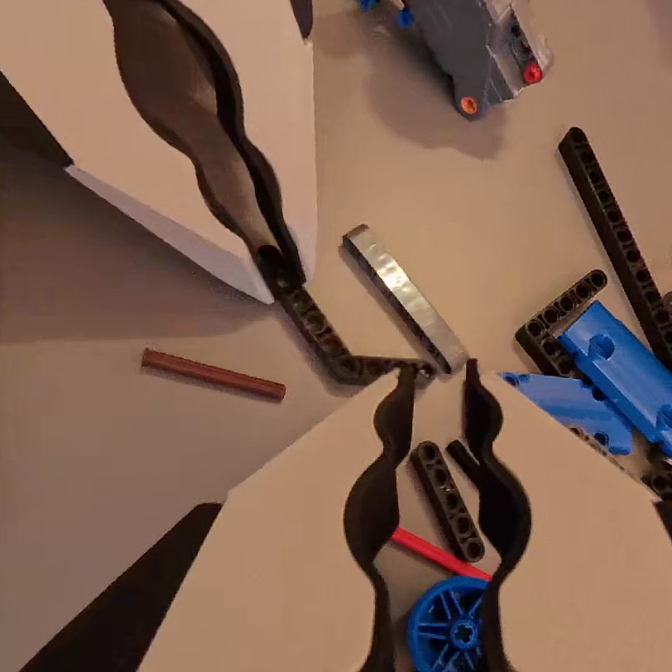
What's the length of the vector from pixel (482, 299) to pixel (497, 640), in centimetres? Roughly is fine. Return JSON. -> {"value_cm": 17}
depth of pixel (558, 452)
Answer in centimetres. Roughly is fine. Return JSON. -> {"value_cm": 10}
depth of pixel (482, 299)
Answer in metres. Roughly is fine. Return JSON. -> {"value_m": 0.23}
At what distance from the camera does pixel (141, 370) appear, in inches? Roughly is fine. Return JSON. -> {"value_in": 8}
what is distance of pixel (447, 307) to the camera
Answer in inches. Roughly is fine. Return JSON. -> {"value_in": 9}
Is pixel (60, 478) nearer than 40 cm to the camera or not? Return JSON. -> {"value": true}
